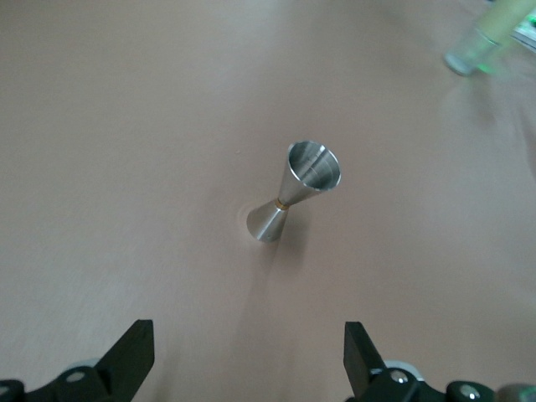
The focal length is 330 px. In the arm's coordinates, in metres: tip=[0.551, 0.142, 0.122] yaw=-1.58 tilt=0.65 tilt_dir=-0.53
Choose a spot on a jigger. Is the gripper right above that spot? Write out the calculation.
Jigger: at (311, 173)
Going straight down, the gripper lands at: (207, 342)
Error right in the image ≈ 0.069 m
Error up in the image ≈ 0.134 m
Image right, in the arm's axes = (cos(yaw), sin(yaw)) = (cos(-1.58), sin(-1.58)) = (-0.009, -1.000)
Image up, in the arm's axes = (-sin(yaw), cos(yaw)) = (1.000, -0.009)
Move = error right · image right + error up · image up = 0.069 · (-0.009, -1.000) + 0.134 · (1.000, -0.009) = (0.133, -0.070) m
New position = tip + move = (0.551, 0.142) + (0.133, -0.070) = (0.684, 0.072) m
Distance to move = √(0.133² + (-0.070)²) = 0.150 m
Lined up (within 0.02 m)? 0.150 ≥ 0.02, so no
